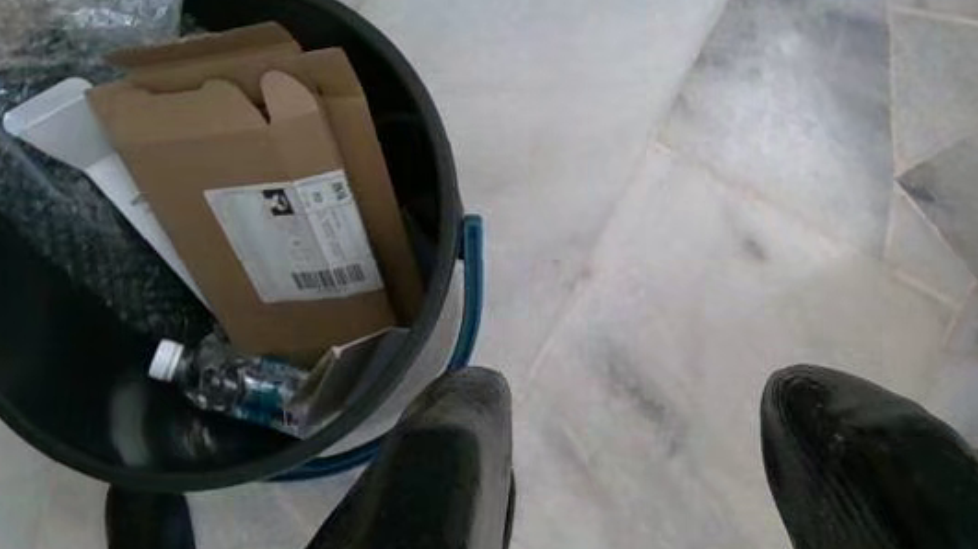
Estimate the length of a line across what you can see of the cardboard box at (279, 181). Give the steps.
Physical span ≈ 13.8 cm
Edges: (165, 229), (376, 142)
Span in pixels = √((376 − 165)² + (229 − 142)²) = 228 px
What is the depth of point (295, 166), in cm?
42.1
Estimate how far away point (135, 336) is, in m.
0.500
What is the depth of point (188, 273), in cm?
48.4
